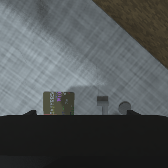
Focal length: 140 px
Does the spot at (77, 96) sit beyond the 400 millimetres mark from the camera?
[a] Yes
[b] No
b

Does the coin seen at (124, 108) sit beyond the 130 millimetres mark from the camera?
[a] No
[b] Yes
b

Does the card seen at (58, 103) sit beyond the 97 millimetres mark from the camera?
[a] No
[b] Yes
b

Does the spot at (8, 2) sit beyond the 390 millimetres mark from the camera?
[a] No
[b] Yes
a

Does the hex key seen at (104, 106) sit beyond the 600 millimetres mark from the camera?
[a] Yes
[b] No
b

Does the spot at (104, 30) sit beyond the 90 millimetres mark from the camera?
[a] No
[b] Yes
b

